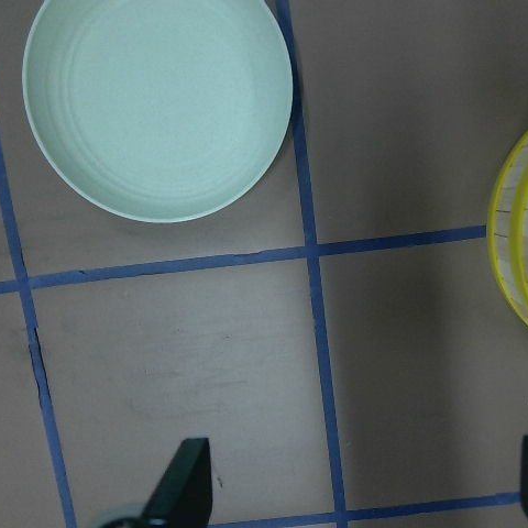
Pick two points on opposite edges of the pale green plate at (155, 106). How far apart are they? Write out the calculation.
Physical size ≈ 19.9 cm
Edges: (26, 111), (290, 111)
Size in pixels = 290 - 26 = 264 px
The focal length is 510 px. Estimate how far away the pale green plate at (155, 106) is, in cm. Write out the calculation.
Depth = focal length * physical size / size in pixels = 510 * 19.9 / 264 = 38.4 cm
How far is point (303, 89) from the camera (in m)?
0.401
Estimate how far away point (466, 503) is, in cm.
45.1
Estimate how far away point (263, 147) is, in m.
0.395
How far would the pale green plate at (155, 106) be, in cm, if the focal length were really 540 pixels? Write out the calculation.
Depth = focal length * physical size / size in pixels = 540 * 19.9 / 264 = 40.7 cm
